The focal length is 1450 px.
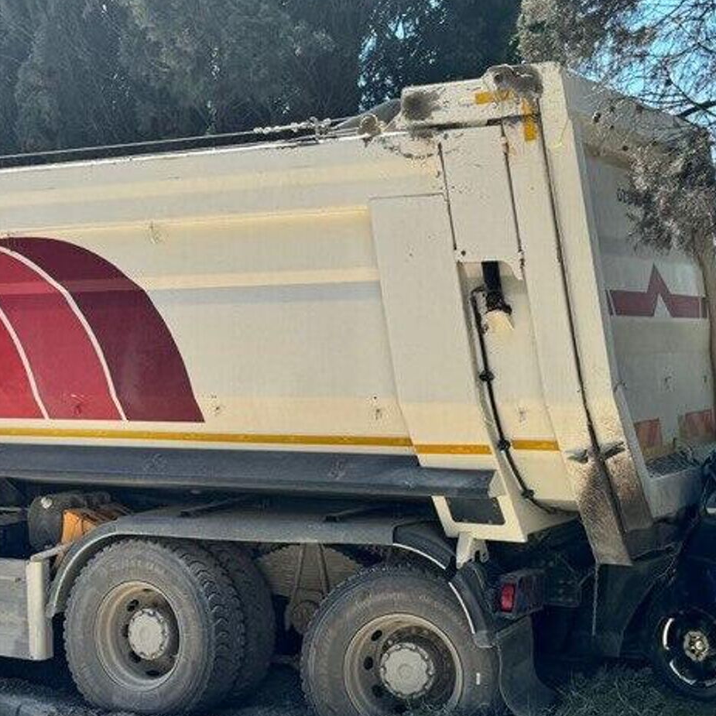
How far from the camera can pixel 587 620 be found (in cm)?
669

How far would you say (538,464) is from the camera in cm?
615

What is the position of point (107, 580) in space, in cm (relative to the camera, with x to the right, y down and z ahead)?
(-123, 110, 701)

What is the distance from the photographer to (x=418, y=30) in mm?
12471

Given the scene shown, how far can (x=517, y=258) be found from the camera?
19.7ft

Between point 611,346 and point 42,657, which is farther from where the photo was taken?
point 42,657

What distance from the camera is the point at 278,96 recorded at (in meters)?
12.0

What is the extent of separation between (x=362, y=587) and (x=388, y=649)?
31 centimetres

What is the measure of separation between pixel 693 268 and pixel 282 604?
2.69 meters

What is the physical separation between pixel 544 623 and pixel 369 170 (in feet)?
7.49

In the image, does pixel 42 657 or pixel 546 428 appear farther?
pixel 42 657

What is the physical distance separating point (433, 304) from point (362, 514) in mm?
1098

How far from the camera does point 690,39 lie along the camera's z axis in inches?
243

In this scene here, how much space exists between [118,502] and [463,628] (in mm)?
2186

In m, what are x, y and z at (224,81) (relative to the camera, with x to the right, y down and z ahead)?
(-1.11, -2.29, 12.02)

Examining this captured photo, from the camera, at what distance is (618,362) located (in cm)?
620

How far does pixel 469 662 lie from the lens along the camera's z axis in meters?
6.25

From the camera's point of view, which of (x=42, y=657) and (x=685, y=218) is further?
(x=42, y=657)

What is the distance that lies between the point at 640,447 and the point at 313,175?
5.97 feet

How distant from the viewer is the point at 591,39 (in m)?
6.41

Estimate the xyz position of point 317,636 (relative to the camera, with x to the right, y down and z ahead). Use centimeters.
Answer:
(-18, 127, 656)
